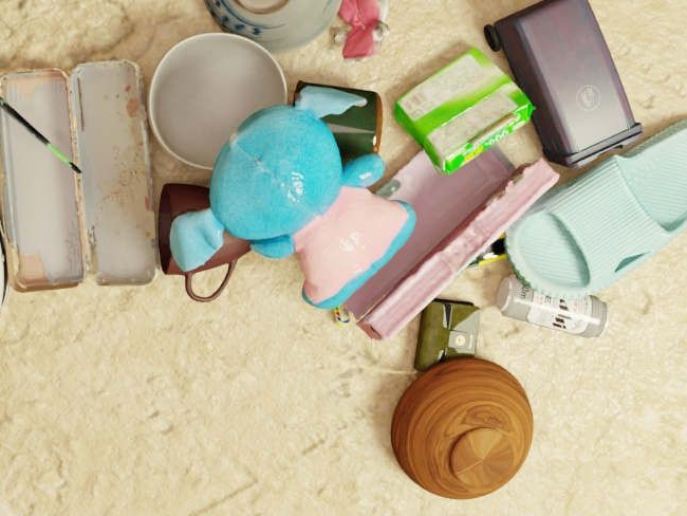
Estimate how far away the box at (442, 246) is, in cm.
93.5
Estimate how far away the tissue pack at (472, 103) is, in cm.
95.0
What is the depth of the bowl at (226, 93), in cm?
93.3
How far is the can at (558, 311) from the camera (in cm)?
98.2
